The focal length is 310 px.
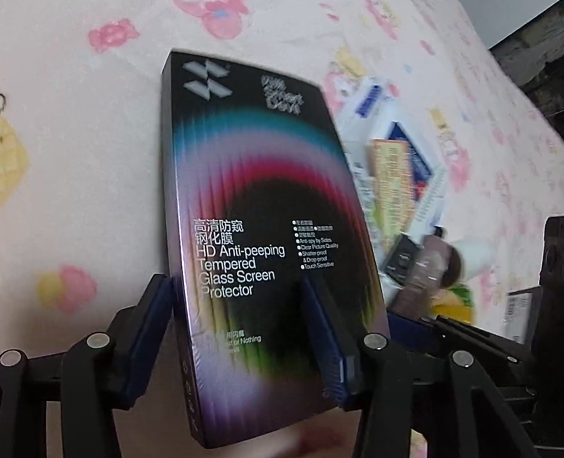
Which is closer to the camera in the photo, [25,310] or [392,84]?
[25,310]

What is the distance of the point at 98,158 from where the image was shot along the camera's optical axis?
11.8 centimetres

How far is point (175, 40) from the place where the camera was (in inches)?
5.96

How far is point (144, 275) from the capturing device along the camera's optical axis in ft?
0.40

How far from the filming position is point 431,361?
78mm

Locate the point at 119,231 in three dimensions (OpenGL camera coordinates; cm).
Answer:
(-6.8, -0.2, -11.9)

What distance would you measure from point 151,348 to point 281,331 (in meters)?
0.05

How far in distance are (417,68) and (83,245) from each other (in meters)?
0.41

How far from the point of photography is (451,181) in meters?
0.32

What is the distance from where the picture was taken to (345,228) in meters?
0.15

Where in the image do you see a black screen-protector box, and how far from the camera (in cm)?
(262, 226), 12.4 cm

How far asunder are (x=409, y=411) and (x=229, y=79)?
15.1cm

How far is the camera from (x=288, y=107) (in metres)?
0.15

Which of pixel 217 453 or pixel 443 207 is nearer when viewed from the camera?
pixel 217 453

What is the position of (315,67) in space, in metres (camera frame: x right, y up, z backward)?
(0.029, 0.123, -0.216)

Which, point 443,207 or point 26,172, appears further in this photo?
point 443,207

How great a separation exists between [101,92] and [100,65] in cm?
1.8

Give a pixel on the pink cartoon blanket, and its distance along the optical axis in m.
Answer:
(35,100), 0.101 m

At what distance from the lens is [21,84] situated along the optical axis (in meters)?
0.10
